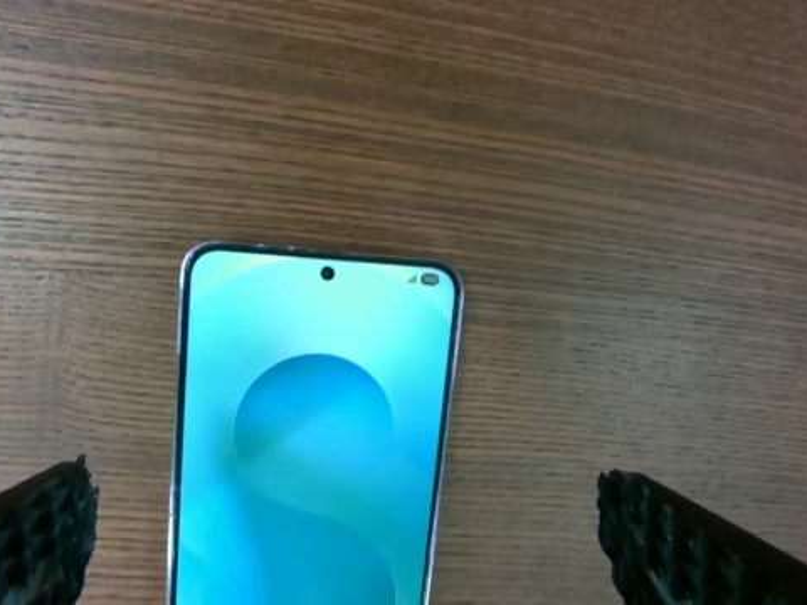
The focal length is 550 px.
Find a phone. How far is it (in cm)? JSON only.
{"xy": [318, 330], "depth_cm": 13.9}
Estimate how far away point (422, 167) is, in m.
0.147
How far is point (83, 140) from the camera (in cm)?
13.3
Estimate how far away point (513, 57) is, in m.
0.148
